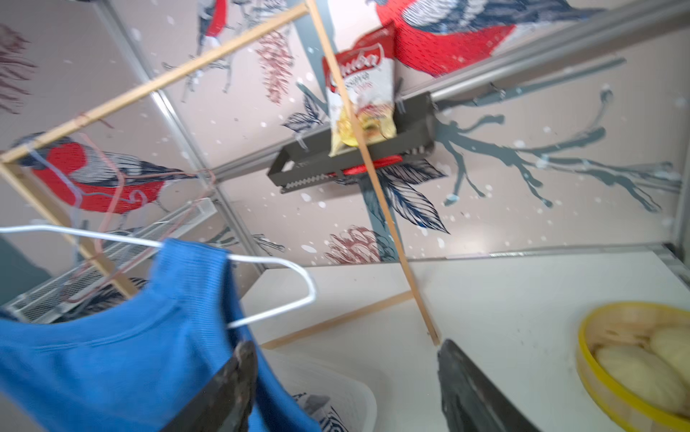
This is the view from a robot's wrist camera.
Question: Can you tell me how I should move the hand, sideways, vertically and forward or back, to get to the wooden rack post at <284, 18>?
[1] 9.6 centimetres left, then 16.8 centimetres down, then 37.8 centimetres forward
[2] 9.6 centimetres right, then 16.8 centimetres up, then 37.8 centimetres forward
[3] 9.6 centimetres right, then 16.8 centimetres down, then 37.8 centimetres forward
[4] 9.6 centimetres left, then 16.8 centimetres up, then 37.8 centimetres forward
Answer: [4]

